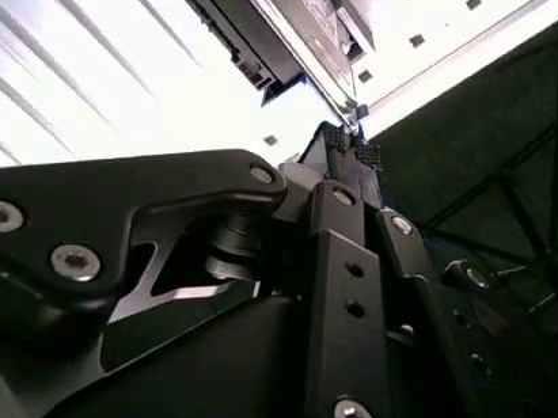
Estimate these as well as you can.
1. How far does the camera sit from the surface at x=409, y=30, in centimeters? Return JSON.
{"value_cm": 32.4}
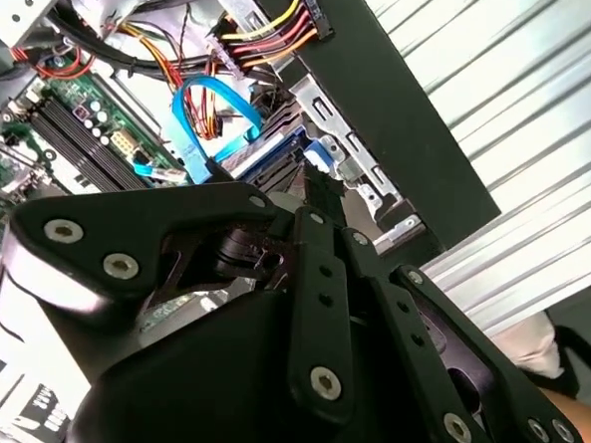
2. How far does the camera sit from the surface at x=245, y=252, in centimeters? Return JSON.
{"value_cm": 11.2}
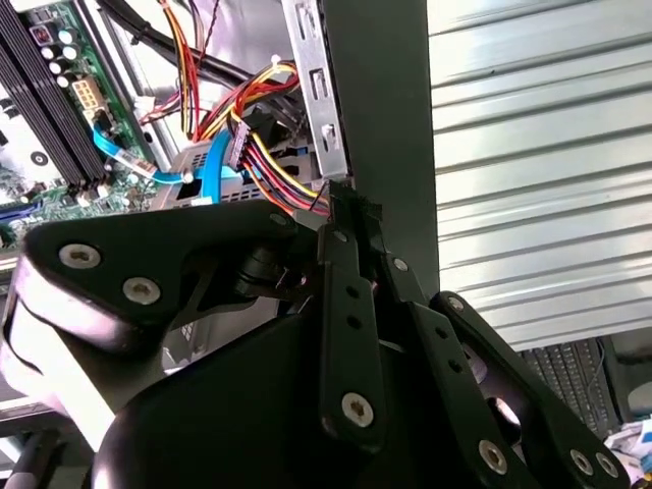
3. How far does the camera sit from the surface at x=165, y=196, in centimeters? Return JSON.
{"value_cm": 27.1}
